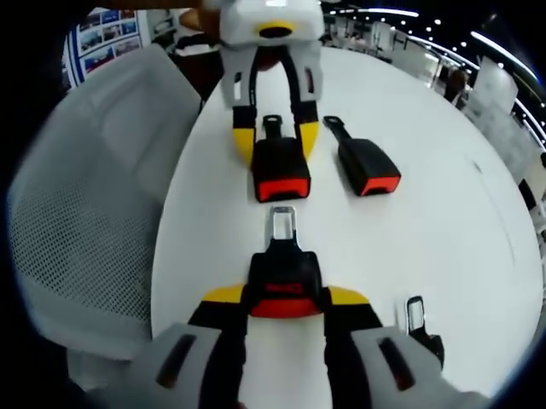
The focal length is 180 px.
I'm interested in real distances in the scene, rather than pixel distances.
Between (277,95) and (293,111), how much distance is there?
0.199 metres

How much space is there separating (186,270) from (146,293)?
69mm

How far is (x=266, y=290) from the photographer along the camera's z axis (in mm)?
105

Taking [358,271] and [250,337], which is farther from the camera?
[358,271]

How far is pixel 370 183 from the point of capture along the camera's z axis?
0.496 feet

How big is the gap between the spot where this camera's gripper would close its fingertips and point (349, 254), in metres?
0.061

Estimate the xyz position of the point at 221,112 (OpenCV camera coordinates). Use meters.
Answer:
(-0.100, -0.167, 0.271)

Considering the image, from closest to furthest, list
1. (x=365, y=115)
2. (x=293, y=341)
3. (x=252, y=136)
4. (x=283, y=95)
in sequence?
(x=293, y=341) < (x=252, y=136) < (x=365, y=115) < (x=283, y=95)

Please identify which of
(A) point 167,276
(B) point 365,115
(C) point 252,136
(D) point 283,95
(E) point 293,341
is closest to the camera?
(E) point 293,341

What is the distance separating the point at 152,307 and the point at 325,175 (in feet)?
0.706

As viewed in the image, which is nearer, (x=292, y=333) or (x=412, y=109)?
(x=292, y=333)

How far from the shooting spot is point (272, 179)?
148 millimetres

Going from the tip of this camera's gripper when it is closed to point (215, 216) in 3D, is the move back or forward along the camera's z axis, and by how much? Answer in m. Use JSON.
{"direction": "forward", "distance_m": 0.036}

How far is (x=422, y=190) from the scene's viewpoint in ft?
0.578

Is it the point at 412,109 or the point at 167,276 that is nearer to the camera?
the point at 167,276

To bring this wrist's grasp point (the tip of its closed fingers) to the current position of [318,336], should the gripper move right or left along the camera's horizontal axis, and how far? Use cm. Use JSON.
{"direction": "right", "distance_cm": 2.5}

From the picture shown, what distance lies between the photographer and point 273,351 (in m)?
0.100

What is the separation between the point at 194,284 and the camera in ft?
0.417

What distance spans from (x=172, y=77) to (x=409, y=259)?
1.471ft

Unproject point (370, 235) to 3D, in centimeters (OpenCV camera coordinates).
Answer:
(8.3, 2.4, 14.8)

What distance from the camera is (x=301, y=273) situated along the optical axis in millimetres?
114

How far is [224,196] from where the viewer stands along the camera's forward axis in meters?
0.173

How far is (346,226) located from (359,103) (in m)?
0.290

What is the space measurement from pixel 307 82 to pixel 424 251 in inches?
7.98

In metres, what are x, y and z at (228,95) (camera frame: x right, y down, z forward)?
(-0.047, -0.104, 0.137)

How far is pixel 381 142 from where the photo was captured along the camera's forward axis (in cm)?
22.3

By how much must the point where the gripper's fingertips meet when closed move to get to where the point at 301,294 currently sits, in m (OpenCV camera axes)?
(0.010, -0.008, -0.022)
